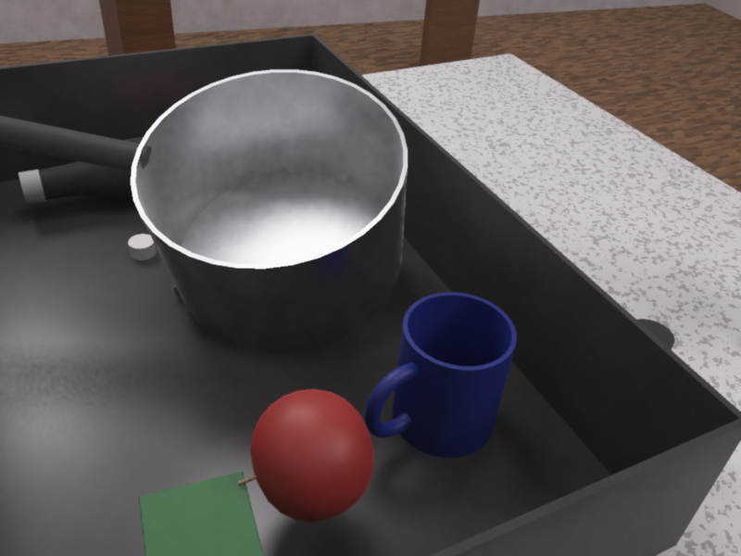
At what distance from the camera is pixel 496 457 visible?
48.3cm

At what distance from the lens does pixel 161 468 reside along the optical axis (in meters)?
0.459

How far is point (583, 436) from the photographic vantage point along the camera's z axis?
0.496 meters

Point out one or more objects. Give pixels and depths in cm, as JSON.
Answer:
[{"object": "mug", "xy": [442, 391], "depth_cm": 44.1}, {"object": "pot", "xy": [264, 202], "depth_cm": 62.9}]

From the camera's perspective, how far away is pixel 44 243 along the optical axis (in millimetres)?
641

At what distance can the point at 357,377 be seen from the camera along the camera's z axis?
21.01 inches

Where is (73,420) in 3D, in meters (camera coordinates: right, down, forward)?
(-0.207, 0.099, 0.486)

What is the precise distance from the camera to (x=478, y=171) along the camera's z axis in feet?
2.625

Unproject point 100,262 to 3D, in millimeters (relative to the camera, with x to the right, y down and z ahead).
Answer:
(-242, -14, 623)

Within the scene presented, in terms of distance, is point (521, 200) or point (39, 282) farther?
point (521, 200)

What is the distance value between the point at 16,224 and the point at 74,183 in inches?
2.69

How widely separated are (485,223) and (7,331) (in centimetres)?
38.6

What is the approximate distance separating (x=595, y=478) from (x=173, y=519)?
27.8 centimetres

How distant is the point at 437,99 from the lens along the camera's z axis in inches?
37.35

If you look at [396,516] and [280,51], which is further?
[280,51]

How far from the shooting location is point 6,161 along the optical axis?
706mm

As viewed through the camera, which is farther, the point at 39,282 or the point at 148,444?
the point at 39,282

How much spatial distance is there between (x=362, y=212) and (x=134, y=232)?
0.729ft
